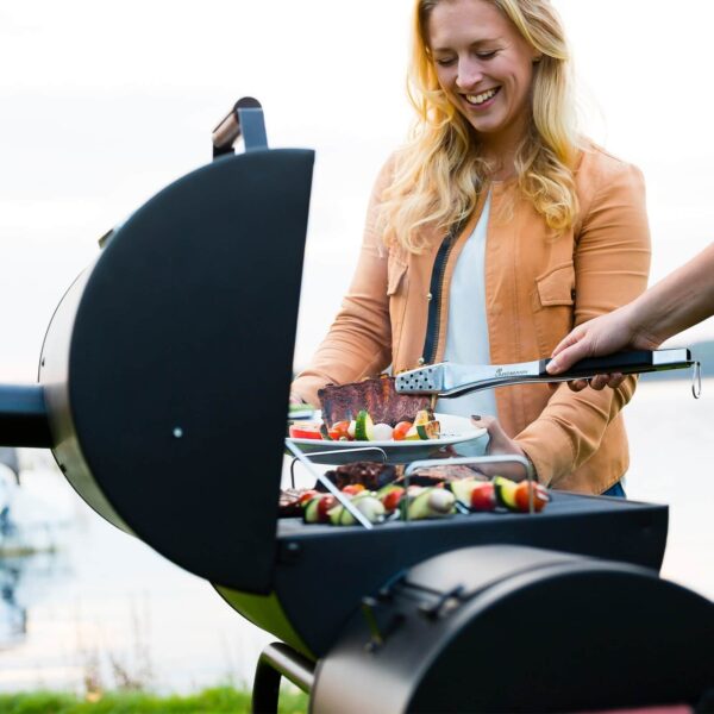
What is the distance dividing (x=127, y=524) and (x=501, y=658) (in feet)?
1.48

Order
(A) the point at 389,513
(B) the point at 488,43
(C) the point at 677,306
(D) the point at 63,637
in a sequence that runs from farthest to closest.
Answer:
(D) the point at 63,637 → (B) the point at 488,43 → (C) the point at 677,306 → (A) the point at 389,513

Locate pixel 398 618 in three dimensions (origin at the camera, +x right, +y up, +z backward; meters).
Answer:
(0.05, -0.30, -1.21)

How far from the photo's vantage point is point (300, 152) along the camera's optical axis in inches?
52.4

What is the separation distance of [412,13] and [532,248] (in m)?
0.62

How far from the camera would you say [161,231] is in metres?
1.26

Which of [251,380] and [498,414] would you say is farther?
[498,414]

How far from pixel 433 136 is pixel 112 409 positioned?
1685 mm

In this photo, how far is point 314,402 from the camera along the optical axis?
2.36 meters

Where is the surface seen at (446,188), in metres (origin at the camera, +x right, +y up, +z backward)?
(0.22, 0.42, -2.64)

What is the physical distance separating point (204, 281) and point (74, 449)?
262mm

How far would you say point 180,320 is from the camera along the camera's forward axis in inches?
49.8

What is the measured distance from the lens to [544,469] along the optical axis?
2197 mm

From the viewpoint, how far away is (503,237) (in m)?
2.55

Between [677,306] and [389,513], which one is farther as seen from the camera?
[677,306]

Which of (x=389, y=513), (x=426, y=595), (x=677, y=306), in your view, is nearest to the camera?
(x=426, y=595)

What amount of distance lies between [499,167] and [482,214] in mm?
127

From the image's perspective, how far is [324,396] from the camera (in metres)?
2.06

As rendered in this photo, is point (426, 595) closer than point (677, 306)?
Yes

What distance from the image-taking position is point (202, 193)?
4.22 feet

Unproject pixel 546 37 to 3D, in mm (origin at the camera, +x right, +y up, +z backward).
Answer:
(445, 749, -2502)

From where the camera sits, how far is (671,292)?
67.8 inches

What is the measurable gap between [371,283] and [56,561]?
3.82 m
